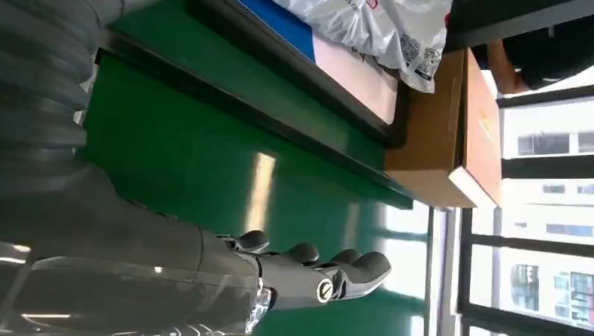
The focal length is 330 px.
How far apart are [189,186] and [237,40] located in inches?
5.50

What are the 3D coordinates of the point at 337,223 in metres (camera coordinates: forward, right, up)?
(0.476, 0.059, -0.082)

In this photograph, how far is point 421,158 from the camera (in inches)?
17.19

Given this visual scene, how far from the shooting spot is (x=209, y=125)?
323 millimetres

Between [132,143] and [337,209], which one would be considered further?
[337,209]

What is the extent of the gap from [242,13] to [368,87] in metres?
0.186

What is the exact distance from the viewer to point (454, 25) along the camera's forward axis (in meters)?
0.434

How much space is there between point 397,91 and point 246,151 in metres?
0.228

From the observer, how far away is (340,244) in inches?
18.99

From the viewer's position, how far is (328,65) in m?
0.335

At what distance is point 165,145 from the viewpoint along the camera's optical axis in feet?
0.957

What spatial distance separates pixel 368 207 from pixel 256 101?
0.304m

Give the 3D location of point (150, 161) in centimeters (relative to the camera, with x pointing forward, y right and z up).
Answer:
(28.3, -12.6, 0.5)

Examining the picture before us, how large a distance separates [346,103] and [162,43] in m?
0.200

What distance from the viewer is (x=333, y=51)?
0.341m

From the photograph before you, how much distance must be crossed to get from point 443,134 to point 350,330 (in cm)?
32.7

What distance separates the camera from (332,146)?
393 millimetres

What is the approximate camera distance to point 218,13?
10.00 inches

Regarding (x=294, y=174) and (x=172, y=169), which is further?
(x=294, y=174)

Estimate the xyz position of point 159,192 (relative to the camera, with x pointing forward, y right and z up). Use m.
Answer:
(0.289, -0.121, -0.022)

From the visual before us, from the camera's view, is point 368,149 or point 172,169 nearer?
point 172,169
